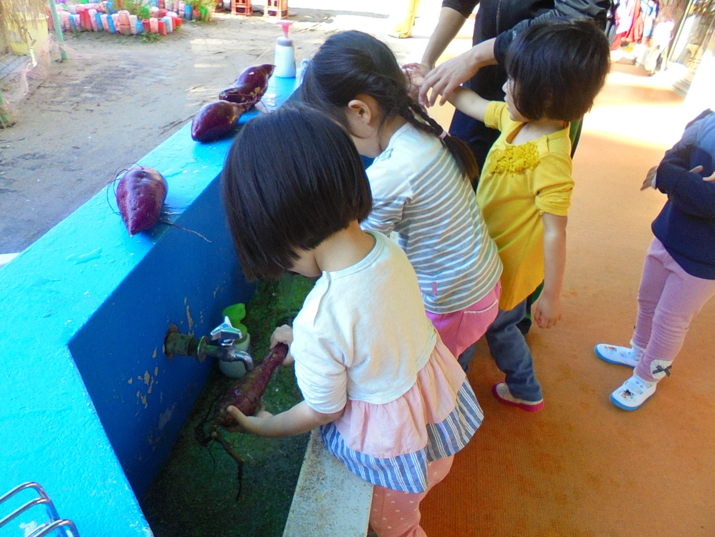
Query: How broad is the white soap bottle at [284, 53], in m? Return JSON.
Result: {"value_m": 0.06}
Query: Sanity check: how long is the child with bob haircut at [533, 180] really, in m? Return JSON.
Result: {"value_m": 0.79}
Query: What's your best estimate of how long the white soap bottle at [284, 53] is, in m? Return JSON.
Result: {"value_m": 0.19}
